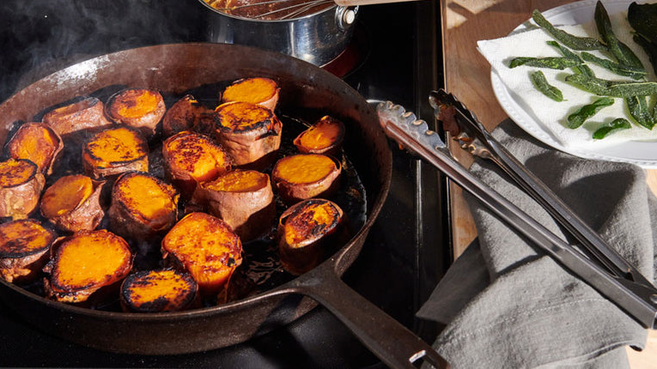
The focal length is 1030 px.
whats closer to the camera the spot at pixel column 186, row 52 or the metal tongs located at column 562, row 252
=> metal tongs located at column 562, row 252
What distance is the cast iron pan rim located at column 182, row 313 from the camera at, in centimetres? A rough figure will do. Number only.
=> 66
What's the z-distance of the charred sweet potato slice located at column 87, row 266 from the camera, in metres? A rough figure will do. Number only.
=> 0.71
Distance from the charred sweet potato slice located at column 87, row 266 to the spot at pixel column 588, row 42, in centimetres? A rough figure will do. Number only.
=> 45
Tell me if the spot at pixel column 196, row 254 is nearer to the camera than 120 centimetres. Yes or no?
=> yes
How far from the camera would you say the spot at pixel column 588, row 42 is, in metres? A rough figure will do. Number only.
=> 0.88
